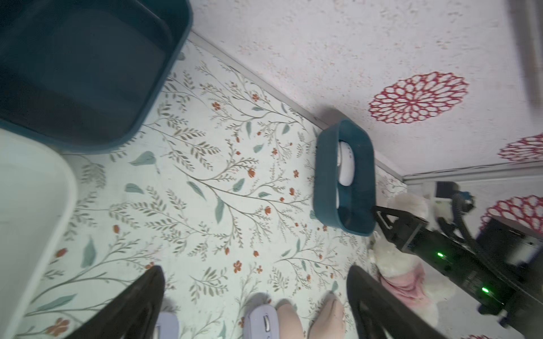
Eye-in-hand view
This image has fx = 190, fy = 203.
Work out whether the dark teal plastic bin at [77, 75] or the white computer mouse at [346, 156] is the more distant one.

white computer mouse

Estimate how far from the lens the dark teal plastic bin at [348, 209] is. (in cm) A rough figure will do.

49

